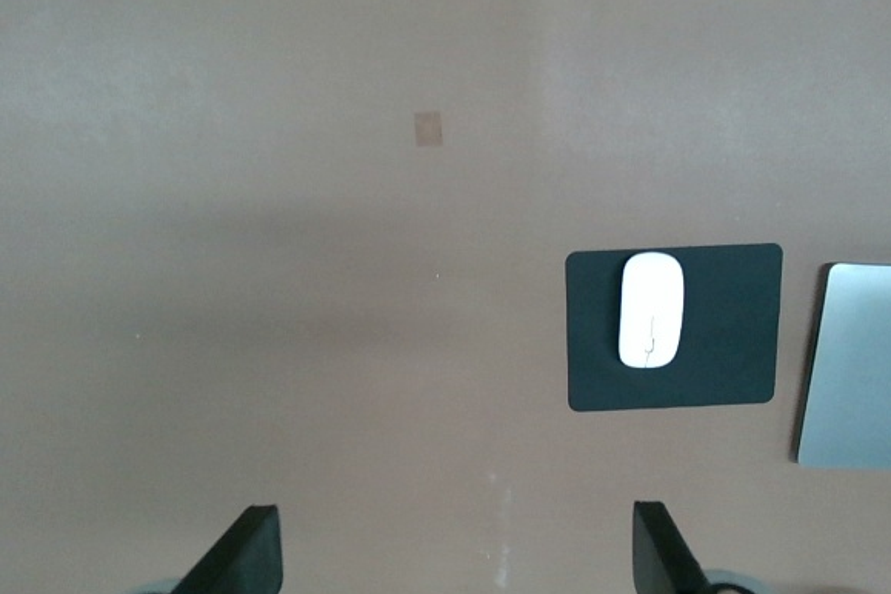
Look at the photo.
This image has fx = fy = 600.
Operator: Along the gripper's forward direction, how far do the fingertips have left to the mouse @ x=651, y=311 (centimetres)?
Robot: 40.7 centimetres
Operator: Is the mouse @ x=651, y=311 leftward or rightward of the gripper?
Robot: right
